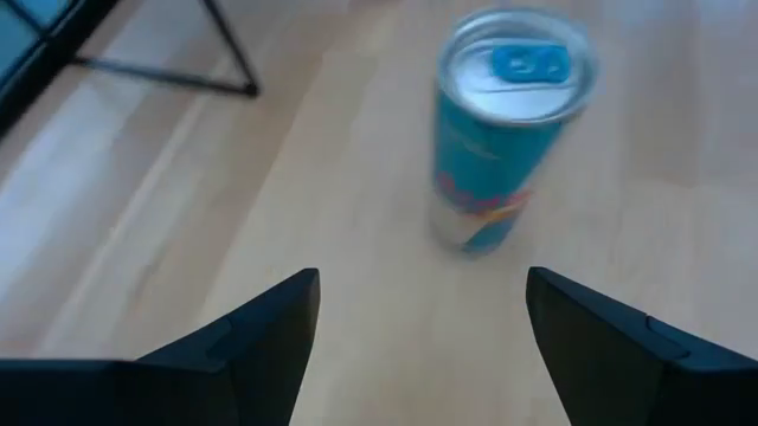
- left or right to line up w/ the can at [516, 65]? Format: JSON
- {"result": "right"}
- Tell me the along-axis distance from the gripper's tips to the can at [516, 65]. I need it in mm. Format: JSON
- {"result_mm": 43}
